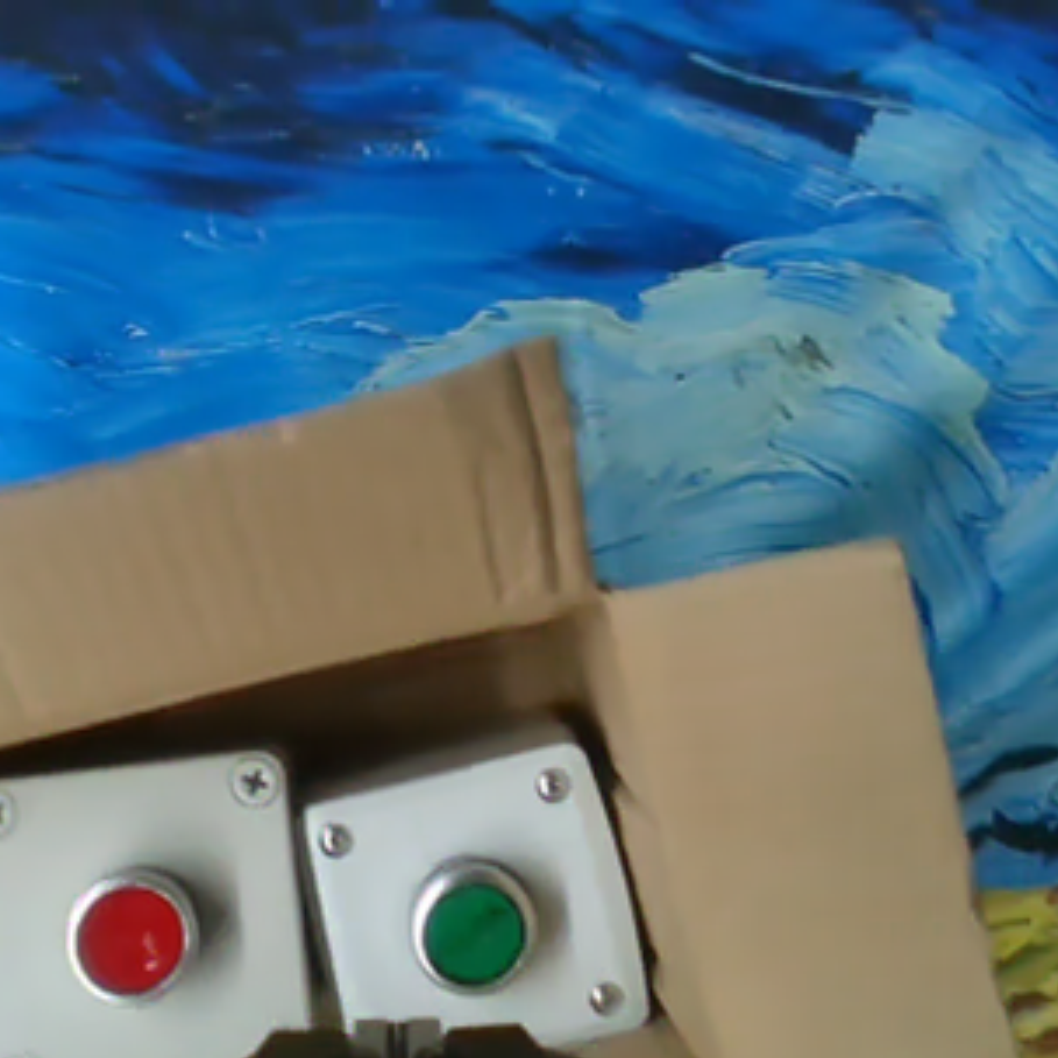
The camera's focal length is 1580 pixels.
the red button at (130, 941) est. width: 25 mm
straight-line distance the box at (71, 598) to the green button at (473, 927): 126 mm
